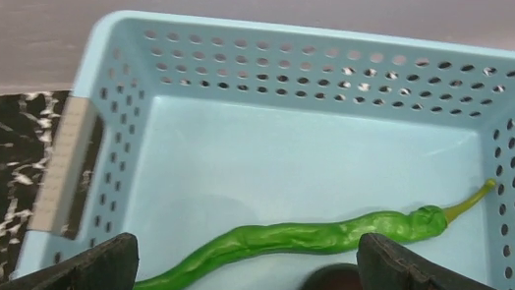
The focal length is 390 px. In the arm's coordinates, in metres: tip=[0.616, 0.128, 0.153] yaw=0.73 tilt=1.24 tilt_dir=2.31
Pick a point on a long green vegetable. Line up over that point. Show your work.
Long green vegetable: at (243, 242)
Going straight down, the gripper lands at: (255, 285)
Gap right in the picture ≈ -0.008 m
Gap up in the picture ≈ 0.026 m
Picture right, in the arm's axes = (cos(yaw), sin(yaw)) = (cos(0.73), sin(0.73)) = (0.745, 0.667)
Picture up, in the arm's axes = (-sin(yaw), cos(yaw)) = (-0.667, 0.745)
Move = gap right × picture right + gap up × picture up = -0.008 × (0.745, 0.667) + 0.026 × (-0.667, 0.745) = (-0.023, 0.014) m
Target = tip + move = (0.616, 0.128) + (-0.023, 0.014) = (0.593, 0.142) m
Distance to move = √((-0.023)² + 0.014²) = 0.027 m
Lined up before the move (within 0.02 m)? 0.027 ≥ 0.02, so no
